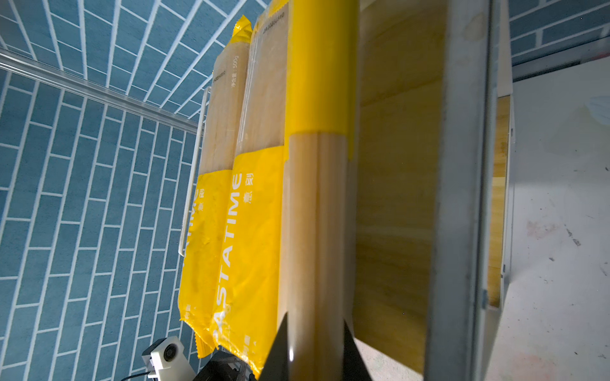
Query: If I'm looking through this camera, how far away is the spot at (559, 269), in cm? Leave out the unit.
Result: 29
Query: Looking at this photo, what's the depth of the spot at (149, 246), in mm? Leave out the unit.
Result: 676
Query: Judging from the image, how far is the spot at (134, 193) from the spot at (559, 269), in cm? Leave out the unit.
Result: 94
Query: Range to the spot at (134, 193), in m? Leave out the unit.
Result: 0.65
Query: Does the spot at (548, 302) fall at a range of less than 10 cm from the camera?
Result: No
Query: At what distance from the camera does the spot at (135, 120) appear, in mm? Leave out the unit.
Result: 651
